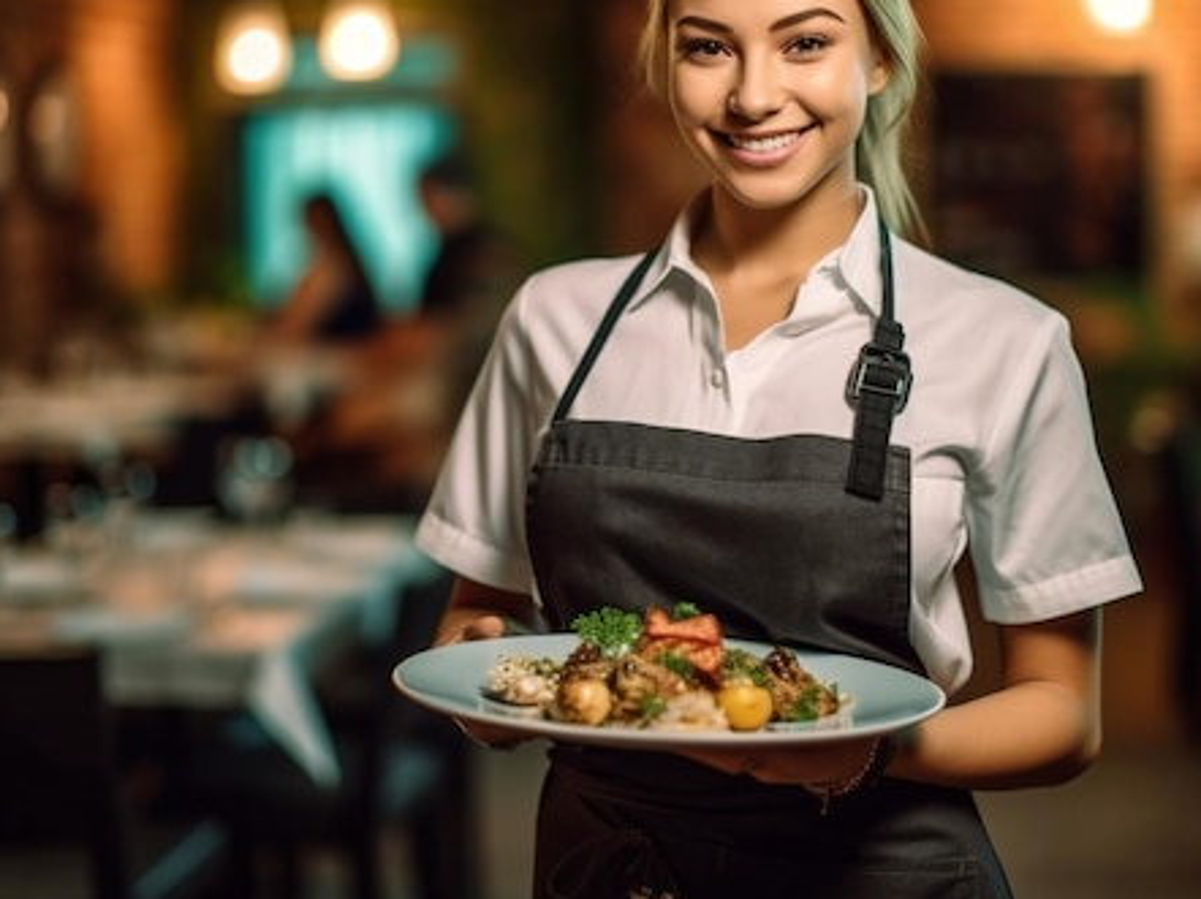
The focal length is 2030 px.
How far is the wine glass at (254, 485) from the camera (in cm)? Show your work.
Edges: (254, 436), (254, 523)
Real size ≈ 20.5 cm
Apparent size = 523 − 436 = 87 px
Distance from the camera = focal length × real size ÷ apparent size = 2030 × 20.5 ÷ 87 = 478.3 cm
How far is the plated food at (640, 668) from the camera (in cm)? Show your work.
Edges: (487, 672), (836, 686)
Real size ≈ 25.3 cm
Apparent size = √((836 − 487)² + (686 − 672)²) = 349 px
Distance from the camera = focal length × real size ÷ apparent size = 2030 × 25.3 ÷ 349 = 147.2 cm
